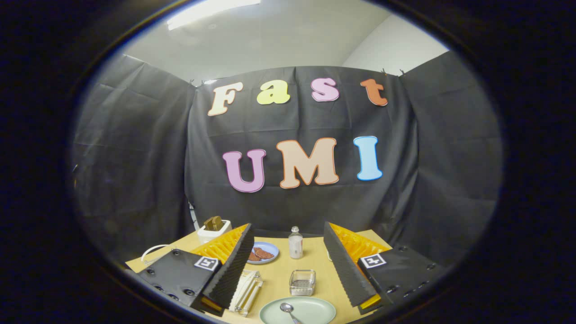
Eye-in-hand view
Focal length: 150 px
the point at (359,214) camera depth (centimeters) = 81
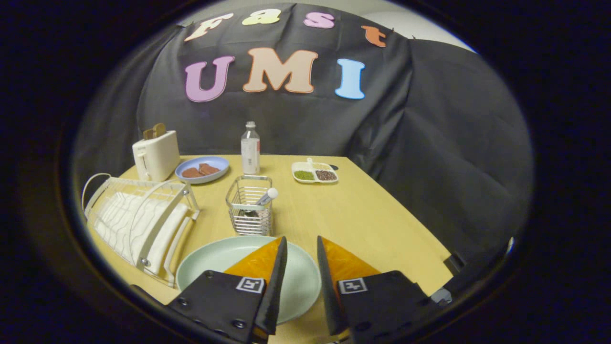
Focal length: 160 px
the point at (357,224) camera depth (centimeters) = 37
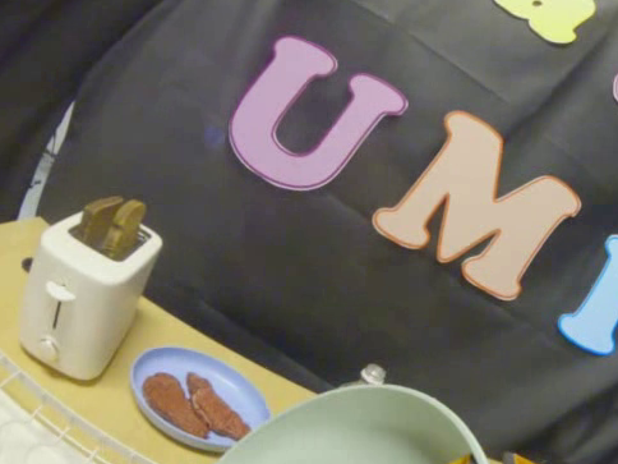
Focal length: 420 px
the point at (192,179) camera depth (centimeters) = 84
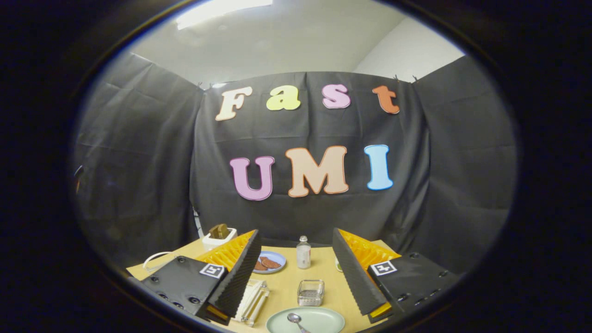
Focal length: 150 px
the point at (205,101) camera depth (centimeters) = 99
